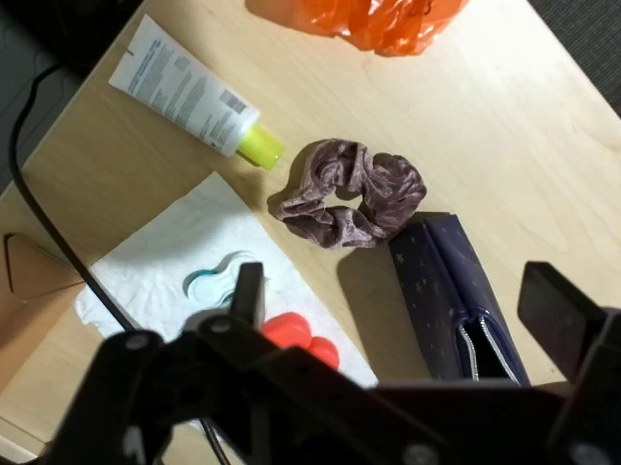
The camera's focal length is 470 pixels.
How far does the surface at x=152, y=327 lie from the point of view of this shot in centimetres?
40.7 cm.
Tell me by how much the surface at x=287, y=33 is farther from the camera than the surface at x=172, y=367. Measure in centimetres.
21.6 cm.
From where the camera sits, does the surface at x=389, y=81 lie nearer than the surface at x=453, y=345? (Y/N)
N.
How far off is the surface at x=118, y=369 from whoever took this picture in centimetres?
9.7 cm.
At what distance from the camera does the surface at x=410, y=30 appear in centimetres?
31.0 cm.
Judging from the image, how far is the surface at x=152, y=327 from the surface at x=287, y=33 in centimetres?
26.2 cm.
